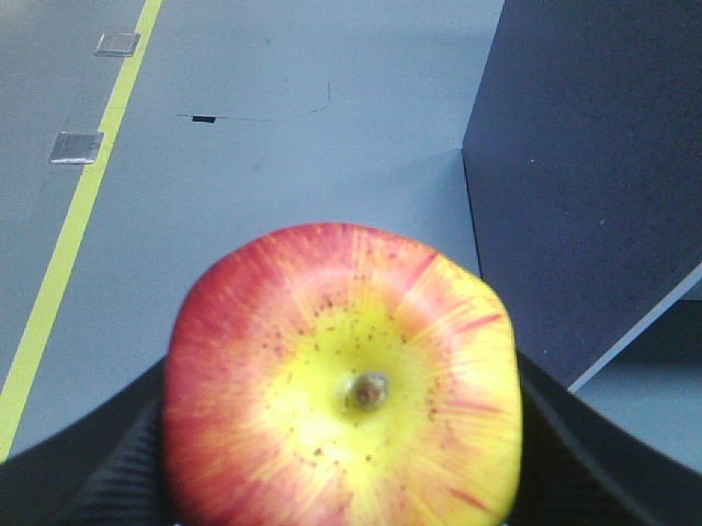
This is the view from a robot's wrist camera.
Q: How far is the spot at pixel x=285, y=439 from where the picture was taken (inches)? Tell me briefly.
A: 3.6 inches or so.
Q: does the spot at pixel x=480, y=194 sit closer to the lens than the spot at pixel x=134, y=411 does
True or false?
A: False
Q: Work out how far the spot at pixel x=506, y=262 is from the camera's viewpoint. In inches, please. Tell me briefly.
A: Close to 42.8 inches.
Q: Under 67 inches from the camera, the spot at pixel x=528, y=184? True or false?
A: True
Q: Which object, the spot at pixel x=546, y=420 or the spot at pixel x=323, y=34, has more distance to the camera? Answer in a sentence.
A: The spot at pixel x=323, y=34 is more distant.
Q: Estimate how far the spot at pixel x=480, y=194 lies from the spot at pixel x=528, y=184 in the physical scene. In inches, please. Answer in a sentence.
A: It comes to 12.1 inches.
